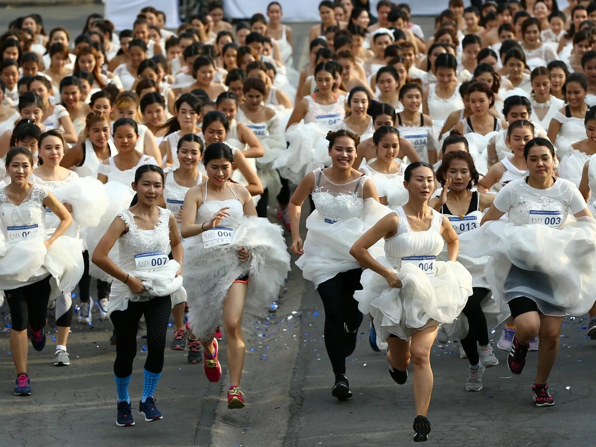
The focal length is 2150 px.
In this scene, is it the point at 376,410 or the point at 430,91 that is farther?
the point at 430,91

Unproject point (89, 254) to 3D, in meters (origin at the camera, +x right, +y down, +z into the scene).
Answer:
(-1.91, 0.28, 19.78)

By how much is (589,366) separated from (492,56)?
35.5ft

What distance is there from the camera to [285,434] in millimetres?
14931

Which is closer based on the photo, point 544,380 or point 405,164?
point 544,380

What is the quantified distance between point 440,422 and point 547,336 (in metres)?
0.94

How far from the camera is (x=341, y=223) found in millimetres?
16373

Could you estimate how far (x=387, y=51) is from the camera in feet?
92.8

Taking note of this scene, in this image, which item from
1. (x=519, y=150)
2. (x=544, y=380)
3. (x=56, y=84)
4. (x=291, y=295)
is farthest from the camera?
(x=56, y=84)

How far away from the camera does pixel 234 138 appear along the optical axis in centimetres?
2208

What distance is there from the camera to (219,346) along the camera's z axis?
1946 centimetres

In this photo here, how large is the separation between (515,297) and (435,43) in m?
13.7

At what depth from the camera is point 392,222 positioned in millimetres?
14543

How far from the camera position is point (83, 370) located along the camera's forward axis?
1820 centimetres

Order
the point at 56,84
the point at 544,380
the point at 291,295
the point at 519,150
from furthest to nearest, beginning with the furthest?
the point at 56,84 > the point at 291,295 > the point at 519,150 > the point at 544,380

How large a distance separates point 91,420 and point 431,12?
3290 centimetres

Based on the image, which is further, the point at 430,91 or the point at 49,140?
the point at 430,91

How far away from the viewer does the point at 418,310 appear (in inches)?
554

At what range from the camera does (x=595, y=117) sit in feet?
58.9

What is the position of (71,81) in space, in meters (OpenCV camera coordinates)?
(-2.51, -1.58, 23.88)

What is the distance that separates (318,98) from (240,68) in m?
3.16

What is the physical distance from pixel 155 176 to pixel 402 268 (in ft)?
6.51

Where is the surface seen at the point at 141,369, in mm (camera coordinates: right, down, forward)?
(-1325, 1237, 18259)
